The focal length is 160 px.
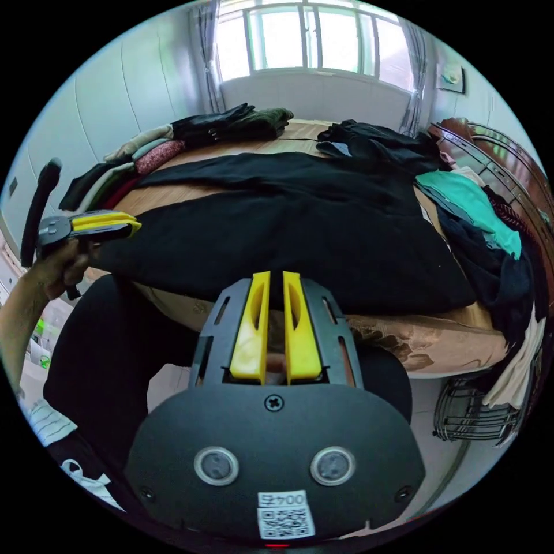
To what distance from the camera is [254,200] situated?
11.43 inches

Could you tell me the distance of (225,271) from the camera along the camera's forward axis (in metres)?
0.196

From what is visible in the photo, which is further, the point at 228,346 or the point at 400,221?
the point at 400,221

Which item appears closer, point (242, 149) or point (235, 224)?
point (235, 224)

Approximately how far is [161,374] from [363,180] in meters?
1.236

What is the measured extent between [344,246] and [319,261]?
5.0cm

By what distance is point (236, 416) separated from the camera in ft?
0.131

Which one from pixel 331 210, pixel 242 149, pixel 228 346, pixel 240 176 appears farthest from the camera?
pixel 242 149

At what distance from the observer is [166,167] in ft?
1.965

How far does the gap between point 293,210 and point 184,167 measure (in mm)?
562

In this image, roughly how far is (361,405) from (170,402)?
0.068 m

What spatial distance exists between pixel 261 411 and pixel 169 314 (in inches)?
14.89

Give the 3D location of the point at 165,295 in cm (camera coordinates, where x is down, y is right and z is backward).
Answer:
(2.6, -21.2, -25.8)

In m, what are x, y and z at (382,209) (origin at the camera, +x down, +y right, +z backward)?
(-0.147, 0.218, -0.272)

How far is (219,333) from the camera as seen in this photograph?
2.89 inches

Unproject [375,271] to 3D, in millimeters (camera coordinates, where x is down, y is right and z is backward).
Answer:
(-13, 132, -193)

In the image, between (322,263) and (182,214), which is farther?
(182,214)

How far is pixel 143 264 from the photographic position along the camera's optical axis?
23.1cm

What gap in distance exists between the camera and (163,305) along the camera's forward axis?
0.298 meters

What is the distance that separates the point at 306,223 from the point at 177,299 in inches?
10.14

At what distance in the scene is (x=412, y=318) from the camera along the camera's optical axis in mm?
173

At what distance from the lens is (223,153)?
545mm

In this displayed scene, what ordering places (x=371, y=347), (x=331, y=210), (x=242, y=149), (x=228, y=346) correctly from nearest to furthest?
(x=228, y=346)
(x=371, y=347)
(x=331, y=210)
(x=242, y=149)
